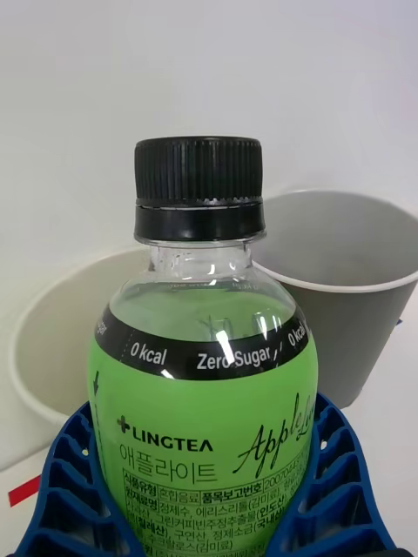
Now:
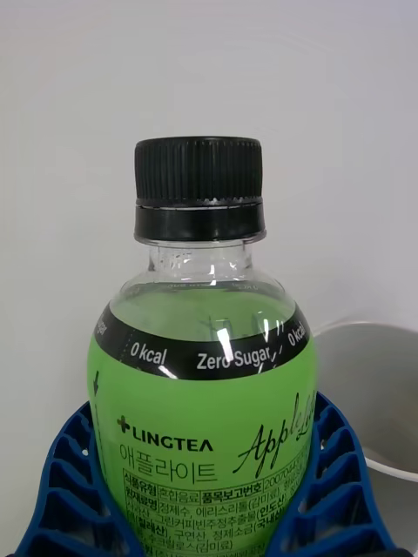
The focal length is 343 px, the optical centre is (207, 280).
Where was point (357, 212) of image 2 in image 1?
[300, 56]
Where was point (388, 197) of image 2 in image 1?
[334, 42]
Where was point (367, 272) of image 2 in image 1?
[314, 132]
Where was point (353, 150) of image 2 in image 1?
out of view
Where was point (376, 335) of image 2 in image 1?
[324, 201]
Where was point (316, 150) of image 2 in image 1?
out of view
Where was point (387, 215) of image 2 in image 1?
[332, 63]
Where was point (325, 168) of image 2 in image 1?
out of view
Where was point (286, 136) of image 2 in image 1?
out of view
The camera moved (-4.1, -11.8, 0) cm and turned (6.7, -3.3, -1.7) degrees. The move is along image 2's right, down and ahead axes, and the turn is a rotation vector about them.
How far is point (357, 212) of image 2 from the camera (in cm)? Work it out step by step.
In image 1: (300, 56)
Lens distortion: small
Without the rotation = (300, 56) rotated by (-6.7, 3.3, 1.7) degrees = (320, 109)
Disparity in y = 109 − 212 = -103 px
Pixels from centre = 109 − 280 = -171 px
Depth = (focal length × move down − pixels from centre × move ahead) ÷ disparity = (343 × (-11.8) − (-171) × 0) ÷ (-103) = (-4047.4 − 0) ÷ (-103) = -4047.4 ÷ (-103) = 39.3 cm
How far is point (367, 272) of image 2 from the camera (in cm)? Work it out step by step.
In image 1: (314, 132)
Lens distortion: small
Without the rotation = (314, 132) rotated by (-6.7, 3.3, 1.7) degrees = (335, 178)
Disparity in y = 178 − 272 = -94 px
Pixels from centre = 178 − 280 = -102 px
Depth = (focal length × move down − pixels from centre × move ahead) ÷ disparity = (343 × (-11.8) − (-102) × 0) ÷ (-94) = (-4047.4 − 0) ÷ (-94) = -4047.4 ÷ (-94) = 43.1 cm
